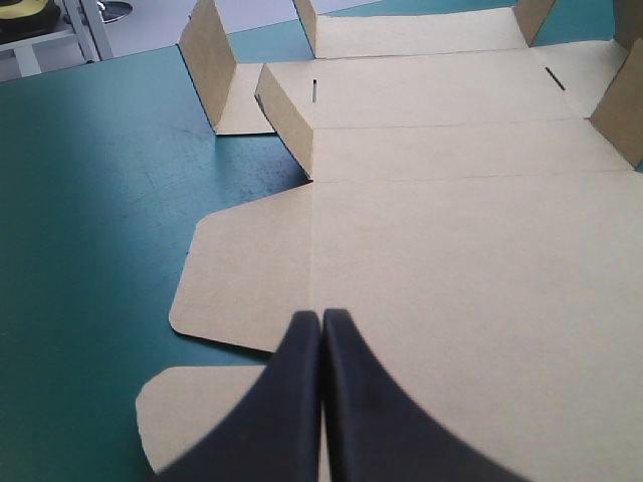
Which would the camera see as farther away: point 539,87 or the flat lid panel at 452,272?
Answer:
point 539,87
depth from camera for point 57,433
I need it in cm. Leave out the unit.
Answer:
28.0
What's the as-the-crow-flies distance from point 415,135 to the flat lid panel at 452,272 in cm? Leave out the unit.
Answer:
18.5
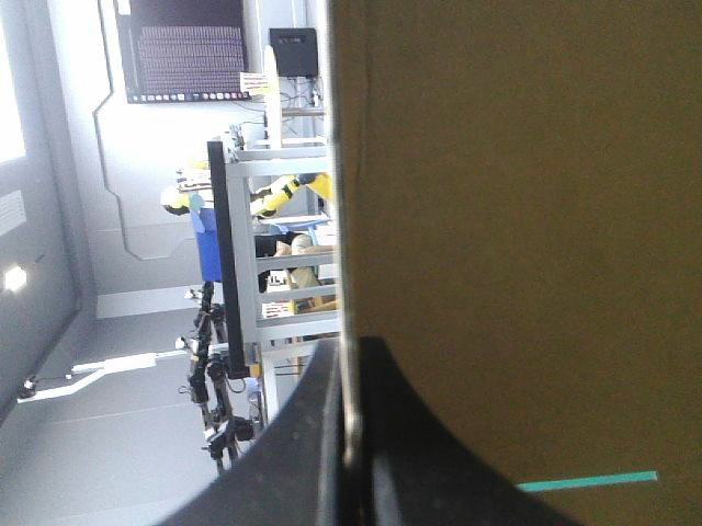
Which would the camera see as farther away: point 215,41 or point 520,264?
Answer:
point 215,41
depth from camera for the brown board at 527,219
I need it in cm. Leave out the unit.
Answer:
15.0
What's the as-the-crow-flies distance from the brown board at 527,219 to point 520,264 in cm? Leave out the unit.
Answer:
1.3
